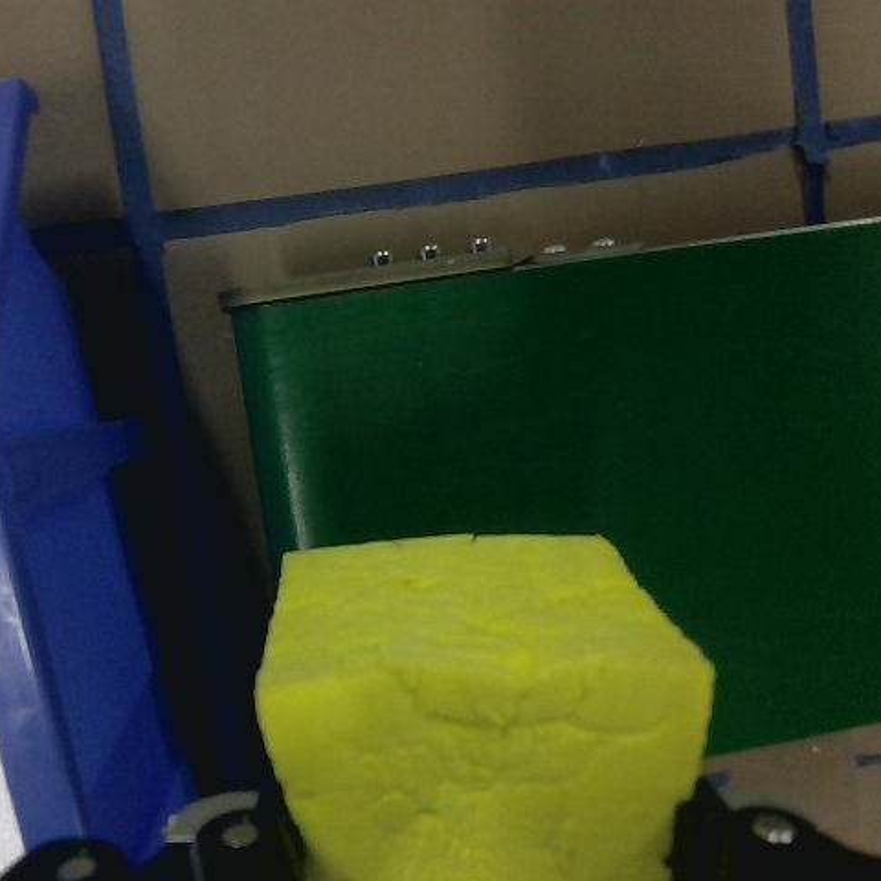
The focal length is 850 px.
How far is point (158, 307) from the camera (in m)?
0.29
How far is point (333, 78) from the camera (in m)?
0.29
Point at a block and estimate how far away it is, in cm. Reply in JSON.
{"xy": [485, 711], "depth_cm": 11.4}
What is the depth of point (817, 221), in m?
0.31
